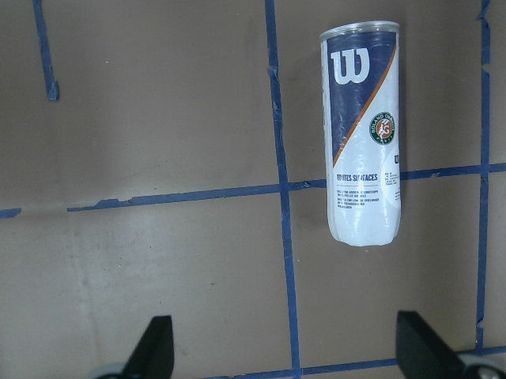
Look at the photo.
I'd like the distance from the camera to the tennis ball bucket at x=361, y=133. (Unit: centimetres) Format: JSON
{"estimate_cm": 34.8}
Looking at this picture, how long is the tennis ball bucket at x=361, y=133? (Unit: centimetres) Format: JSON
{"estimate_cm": 21.2}
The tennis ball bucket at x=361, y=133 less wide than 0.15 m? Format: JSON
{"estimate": true}
